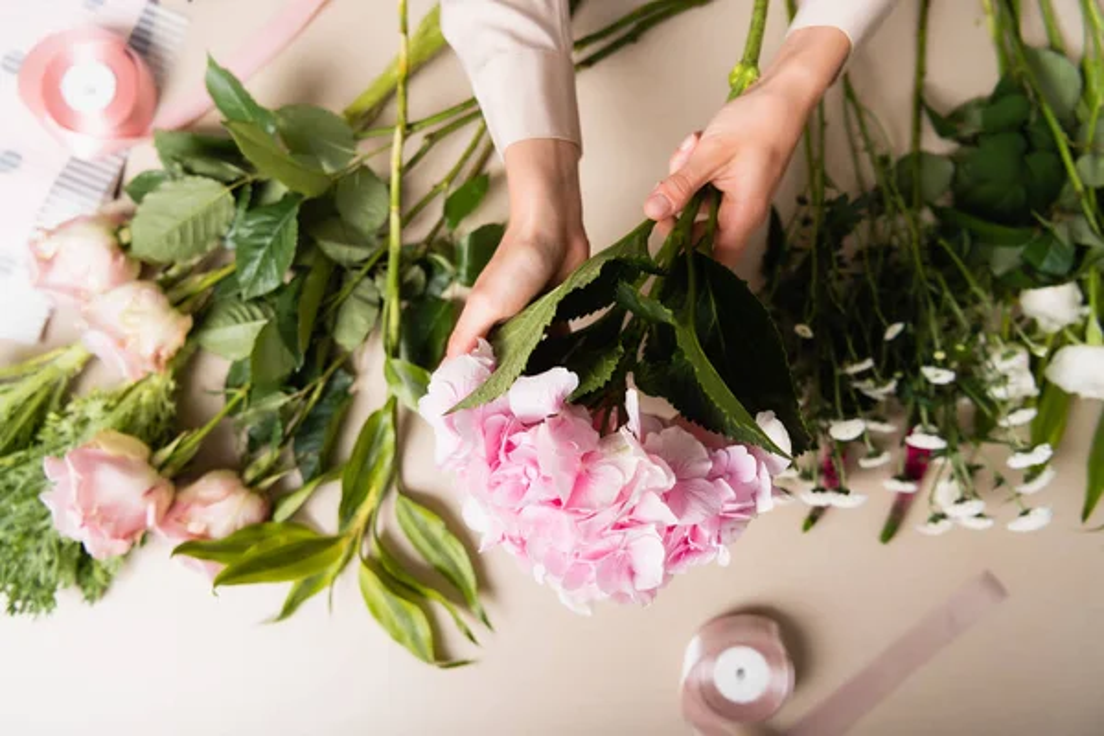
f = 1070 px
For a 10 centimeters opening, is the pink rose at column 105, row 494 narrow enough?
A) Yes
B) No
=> A
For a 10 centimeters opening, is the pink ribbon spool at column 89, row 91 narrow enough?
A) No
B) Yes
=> B
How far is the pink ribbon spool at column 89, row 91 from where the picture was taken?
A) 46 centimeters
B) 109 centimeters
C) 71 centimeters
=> C
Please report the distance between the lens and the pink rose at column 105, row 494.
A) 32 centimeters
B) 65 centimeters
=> B
